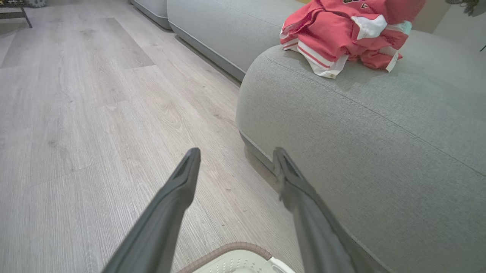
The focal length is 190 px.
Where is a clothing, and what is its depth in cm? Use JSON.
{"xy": [334, 37], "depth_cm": 31.2}
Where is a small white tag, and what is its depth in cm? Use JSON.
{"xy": [392, 63], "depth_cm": 34.2}
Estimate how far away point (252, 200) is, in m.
0.527
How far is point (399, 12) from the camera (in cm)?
31.9
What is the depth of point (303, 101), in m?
0.365
